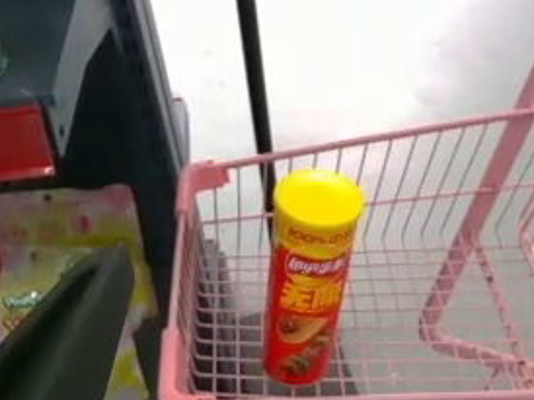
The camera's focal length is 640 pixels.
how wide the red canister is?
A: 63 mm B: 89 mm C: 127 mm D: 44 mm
A
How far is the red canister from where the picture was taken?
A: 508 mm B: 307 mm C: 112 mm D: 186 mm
A
